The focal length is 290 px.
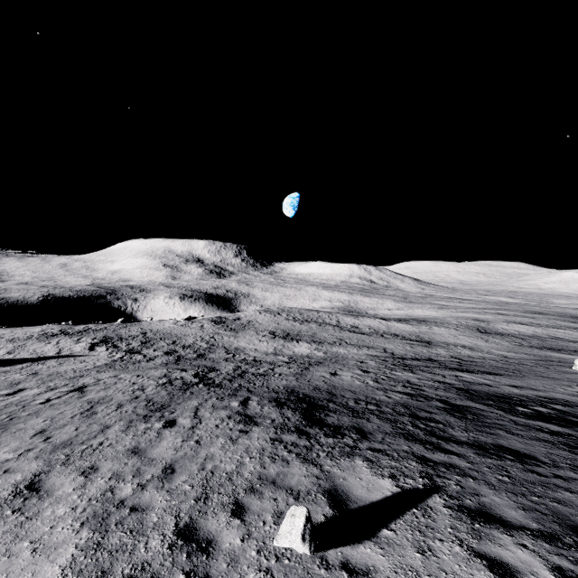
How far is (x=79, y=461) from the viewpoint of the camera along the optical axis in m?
7.53

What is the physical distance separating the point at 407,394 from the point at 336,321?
47.5 m

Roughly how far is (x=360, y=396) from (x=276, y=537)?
10558 millimetres

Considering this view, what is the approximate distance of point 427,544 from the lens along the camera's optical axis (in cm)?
455

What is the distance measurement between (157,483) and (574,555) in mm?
7461

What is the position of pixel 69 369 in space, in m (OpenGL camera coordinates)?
(-16.84, -6.19, -22.12)

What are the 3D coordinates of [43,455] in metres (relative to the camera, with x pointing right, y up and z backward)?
(-6.68, -4.54, -7.88)

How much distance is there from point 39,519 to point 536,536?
8590 mm

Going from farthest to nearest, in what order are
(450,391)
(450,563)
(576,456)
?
(450,391), (576,456), (450,563)

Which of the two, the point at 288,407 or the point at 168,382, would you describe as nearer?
the point at 288,407

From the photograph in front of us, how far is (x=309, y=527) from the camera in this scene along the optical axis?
4.34 meters

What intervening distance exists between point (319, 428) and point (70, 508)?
6777 millimetres

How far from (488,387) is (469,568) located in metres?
15.8

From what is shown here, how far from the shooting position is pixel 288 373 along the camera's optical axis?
2016 centimetres

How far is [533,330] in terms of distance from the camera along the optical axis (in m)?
63.2

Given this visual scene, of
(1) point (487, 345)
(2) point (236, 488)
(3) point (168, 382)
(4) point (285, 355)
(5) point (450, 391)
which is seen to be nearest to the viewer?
(2) point (236, 488)

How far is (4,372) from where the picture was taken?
70.3ft

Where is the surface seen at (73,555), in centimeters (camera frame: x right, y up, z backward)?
(-332, -412, -446)

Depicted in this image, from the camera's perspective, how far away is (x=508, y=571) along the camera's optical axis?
3998mm

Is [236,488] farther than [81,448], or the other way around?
[81,448]

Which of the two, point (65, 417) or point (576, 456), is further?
point (65, 417)

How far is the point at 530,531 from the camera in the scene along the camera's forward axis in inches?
186

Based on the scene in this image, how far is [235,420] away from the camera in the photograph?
1052 centimetres
